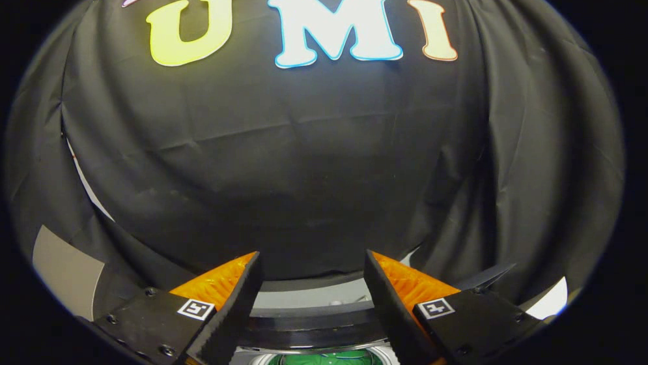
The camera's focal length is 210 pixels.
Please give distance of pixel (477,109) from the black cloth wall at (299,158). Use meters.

Best guess: 0.721 m.

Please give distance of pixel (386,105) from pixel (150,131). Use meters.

Best guess: 0.762 m.

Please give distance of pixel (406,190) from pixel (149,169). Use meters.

Best guess: 0.960 m.

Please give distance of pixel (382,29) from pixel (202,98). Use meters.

Best guess: 0.587 m.

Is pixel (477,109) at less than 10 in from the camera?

No.

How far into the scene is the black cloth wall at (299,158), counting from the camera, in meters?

0.633 m or so.

